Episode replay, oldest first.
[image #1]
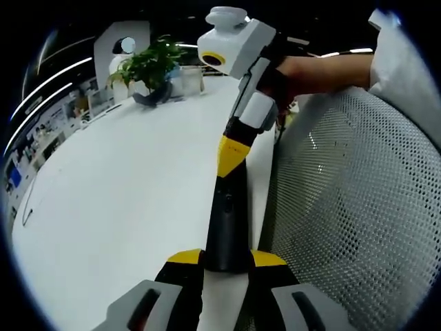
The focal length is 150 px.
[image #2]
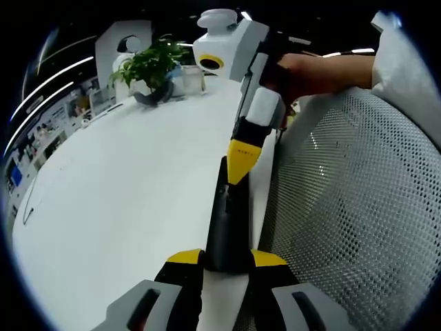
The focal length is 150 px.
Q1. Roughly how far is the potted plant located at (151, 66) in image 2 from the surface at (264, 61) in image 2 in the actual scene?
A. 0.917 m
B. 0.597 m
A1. B.

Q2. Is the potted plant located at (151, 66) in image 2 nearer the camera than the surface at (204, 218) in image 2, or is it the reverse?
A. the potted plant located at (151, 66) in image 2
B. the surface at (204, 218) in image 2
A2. B.

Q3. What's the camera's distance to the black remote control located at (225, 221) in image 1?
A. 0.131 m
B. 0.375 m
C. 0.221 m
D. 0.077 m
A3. A.

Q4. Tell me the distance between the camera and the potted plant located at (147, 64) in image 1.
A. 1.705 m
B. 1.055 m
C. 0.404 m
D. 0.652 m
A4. C.

